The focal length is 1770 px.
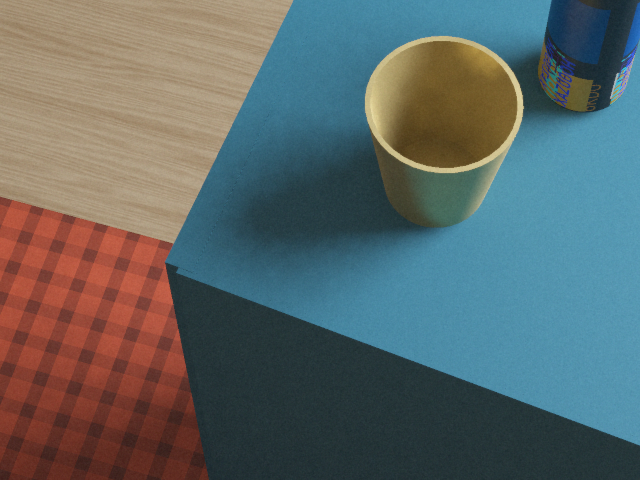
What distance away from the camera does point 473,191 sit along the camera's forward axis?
0.968m

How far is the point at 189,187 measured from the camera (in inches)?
115.88

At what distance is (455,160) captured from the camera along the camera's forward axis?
1.029m

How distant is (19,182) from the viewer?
9.678 feet

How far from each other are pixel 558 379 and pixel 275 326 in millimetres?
164

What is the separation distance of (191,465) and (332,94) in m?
0.804

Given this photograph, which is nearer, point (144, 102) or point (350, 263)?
point (350, 263)

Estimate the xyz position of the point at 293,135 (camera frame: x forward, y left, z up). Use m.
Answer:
(1.041, 0.016, 0.061)

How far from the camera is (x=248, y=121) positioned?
3.429 feet

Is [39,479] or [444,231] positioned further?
[39,479]

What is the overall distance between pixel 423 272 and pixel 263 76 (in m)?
0.159

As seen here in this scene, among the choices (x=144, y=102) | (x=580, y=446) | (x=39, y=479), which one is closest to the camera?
(x=580, y=446)

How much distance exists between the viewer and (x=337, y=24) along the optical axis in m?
1.075

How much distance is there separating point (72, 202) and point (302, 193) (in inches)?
76.77

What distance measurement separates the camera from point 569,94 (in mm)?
1028

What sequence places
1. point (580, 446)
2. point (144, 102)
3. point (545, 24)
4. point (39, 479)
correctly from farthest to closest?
point (144, 102), point (39, 479), point (545, 24), point (580, 446)

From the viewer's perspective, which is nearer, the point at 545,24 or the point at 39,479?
the point at 545,24

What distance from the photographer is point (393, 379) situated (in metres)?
1.014

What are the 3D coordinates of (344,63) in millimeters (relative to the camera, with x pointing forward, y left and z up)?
(1063, -15, 106)

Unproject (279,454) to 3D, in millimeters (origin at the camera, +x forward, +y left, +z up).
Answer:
(1221, 28, -148)

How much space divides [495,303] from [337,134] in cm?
14.0

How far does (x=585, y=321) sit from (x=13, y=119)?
2.137m

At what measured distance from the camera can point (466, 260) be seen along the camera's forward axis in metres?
1.005
